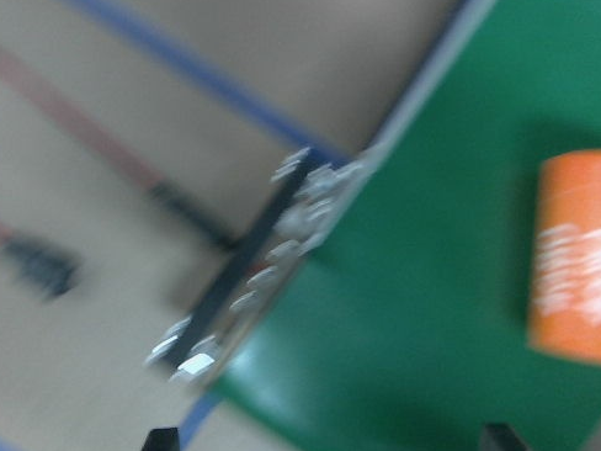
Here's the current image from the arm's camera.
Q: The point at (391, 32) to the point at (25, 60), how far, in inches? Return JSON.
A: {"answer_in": 8.0}
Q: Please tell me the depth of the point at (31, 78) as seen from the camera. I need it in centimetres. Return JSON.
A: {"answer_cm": 31.3}
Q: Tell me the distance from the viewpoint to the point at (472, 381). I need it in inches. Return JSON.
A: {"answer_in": 10.7}
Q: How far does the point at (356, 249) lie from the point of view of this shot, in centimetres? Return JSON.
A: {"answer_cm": 27.7}
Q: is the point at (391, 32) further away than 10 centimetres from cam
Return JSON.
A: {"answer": true}
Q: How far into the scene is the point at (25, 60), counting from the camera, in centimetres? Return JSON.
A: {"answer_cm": 31.2}
